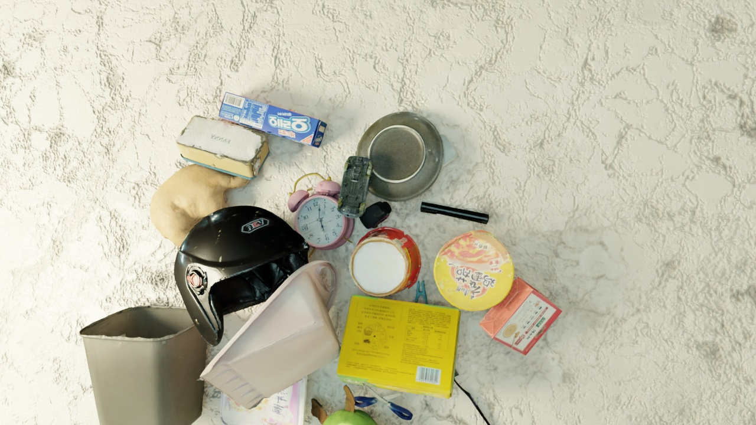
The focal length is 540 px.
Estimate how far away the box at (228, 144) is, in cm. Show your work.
Opposite edges: (181, 133), (266, 158)
True size ≈ 17.7 cm
Size in pixels = √((266 − 181)² + (158 − 133)²) = 89 px
Depth = focal length × true size / size in pixels = 540 × 17.7 / 89 = 107.4 cm
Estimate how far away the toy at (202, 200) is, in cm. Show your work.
Opposite edges: (166, 238), (238, 176)
True size ≈ 19.3 cm
Size in pixels = √((238 − 166)² + (238 − 176)²) = 95 px
Depth = focal length × true size / size in pixels = 540 × 19.3 / 95 = 109.7 cm
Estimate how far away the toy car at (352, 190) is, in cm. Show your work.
Opposite edges: (360, 156), (349, 217)
True size ≈ 11.8 cm
Size in pixels = √((360 − 349)² + (217 − 156)²) = 62 px
Depth = focal length × true size / size in pixels = 540 × 11.8 / 62 = 102.8 cm
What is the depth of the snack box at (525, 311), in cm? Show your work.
Opposite edges: (539, 291), (497, 341)
True size ≈ 11.9 cm
Size in pixels = √((539 − 497)² + (341 − 291)²) = 65 px
Depth = focal length × true size / size in pixels = 540 × 11.9 / 65 = 98.9 cm
